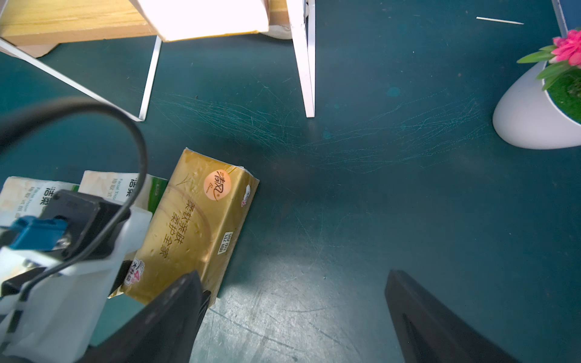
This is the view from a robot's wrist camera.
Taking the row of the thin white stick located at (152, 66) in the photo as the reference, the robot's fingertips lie below it.
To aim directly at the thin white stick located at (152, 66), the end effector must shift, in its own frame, up.
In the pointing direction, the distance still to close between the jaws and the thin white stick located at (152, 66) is 347 mm.
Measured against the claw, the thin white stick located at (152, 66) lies left.
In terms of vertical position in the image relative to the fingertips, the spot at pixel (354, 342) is further down.
